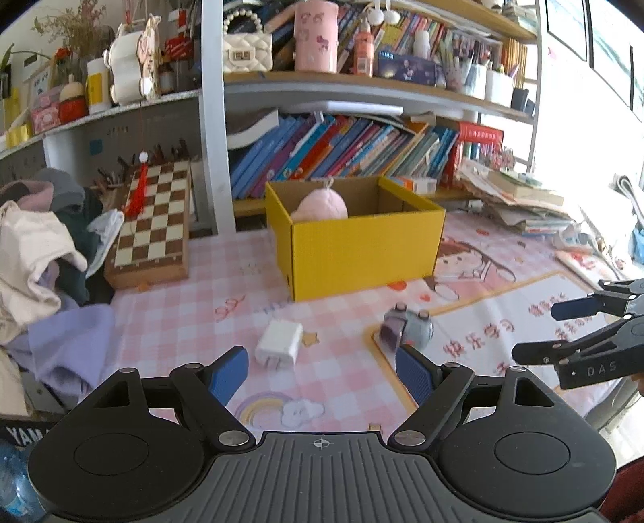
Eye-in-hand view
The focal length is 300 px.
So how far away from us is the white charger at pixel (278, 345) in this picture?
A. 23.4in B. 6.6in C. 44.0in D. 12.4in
D
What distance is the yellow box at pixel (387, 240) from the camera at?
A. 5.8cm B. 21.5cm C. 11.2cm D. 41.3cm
D
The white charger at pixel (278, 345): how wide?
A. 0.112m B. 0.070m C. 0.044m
C
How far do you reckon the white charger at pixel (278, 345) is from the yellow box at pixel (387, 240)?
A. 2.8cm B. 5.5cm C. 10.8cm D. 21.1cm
D
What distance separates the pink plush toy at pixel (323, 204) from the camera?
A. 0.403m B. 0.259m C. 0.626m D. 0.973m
A
